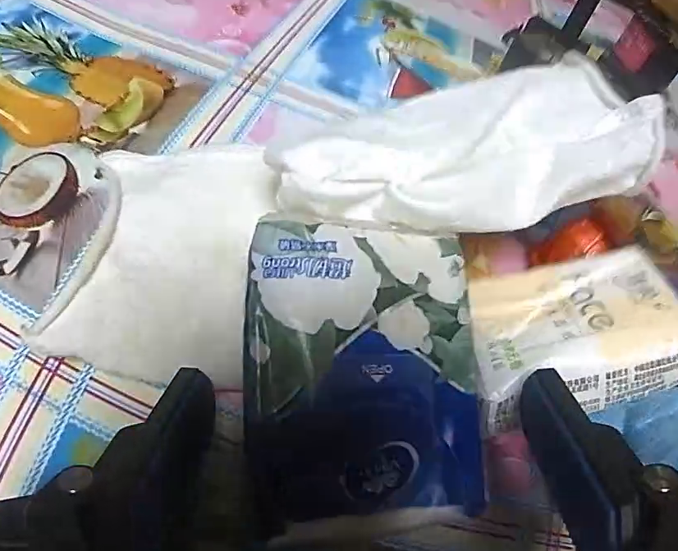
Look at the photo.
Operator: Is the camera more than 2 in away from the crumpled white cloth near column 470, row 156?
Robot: yes
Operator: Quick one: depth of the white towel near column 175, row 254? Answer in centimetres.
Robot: The camera is 14.5 cm from the white towel near column 175, row 254.
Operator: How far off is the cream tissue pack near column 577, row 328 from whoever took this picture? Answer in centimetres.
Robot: About 12.4 cm.
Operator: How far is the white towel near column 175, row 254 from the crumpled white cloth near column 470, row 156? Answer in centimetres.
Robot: Best guess: 8.9 cm.
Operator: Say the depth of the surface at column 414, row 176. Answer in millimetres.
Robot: It's 124 mm away.
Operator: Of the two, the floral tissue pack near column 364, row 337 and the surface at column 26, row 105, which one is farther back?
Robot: The surface at column 26, row 105 sits farther back.
